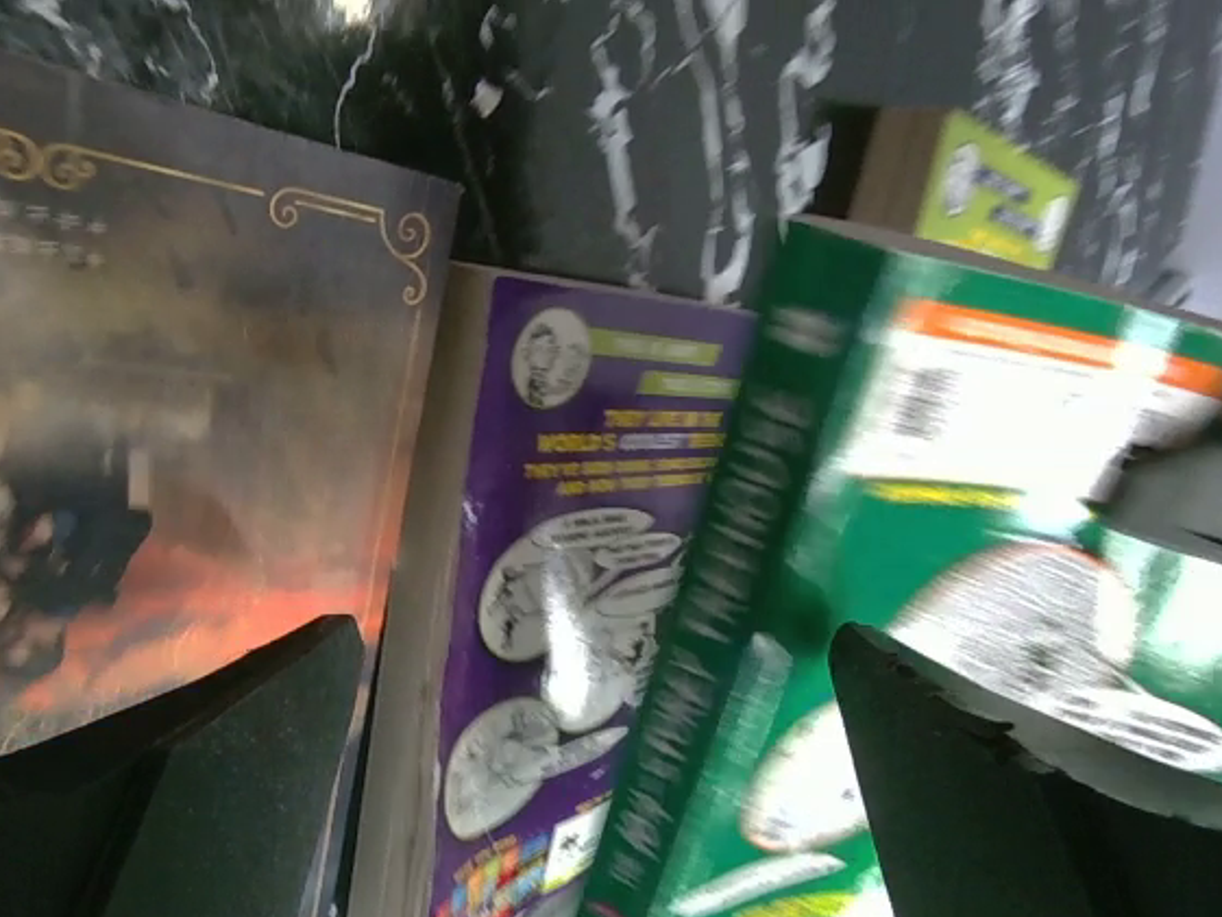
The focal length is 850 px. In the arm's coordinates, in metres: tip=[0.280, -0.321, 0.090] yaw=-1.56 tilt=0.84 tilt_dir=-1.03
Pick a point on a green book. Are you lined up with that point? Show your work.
Green book: at (942, 399)
Spot straight below the gripper: (410, 523)
Gap right in the picture: about 0.039 m
Gap up in the picture: about 0.044 m
Picture right, in the arm's axes = (cos(yaw), sin(yaw)) = (cos(-1.56), sin(-1.56)) = (0.011, -1.000)
Picture up, in the arm's axes = (-sin(yaw), cos(yaw)) = (1.000, 0.011)
Move = gap right * picture right + gap up * picture up = 0.039 * (0.011, -1.000) + 0.044 * (1.000, 0.011) = (0.044, -0.039) m
New position = tip + move = (0.280, -0.321) + (0.044, -0.039) = (0.324, -0.360) m
Length of the move = sqrt(0.044^2 + (-0.039)^2) = 0.059 m
Lined up (within 0.02 m)? 0.059 >= 0.02, so no
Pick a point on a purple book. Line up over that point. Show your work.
Purple book: at (580, 397)
Spot straight below the gripper: (410, 523)
Gap right in the picture: about 0.047 m
Gap up in the picture: about 0.018 m
Picture right, in the arm's axes = (cos(yaw), sin(yaw)) = (cos(-1.56), sin(-1.56)) = (0.011, -1.000)
Picture up, in the arm's axes = (-sin(yaw), cos(yaw)) = (1.000, 0.011)
Move = gap right * picture right + gap up * picture up = 0.047 * (0.011, -1.000) + 0.018 * (1.000, 0.011) = (0.019, -0.047) m
New position = tip + move = (0.280, -0.321) + (0.019, -0.047) = (0.299, -0.368) m
Length of the move = sqrt(0.019^2 + (-0.047)^2) = 0.051 m
Lined up before moving (within 0.02 m)? 0.051 >= 0.02, so no
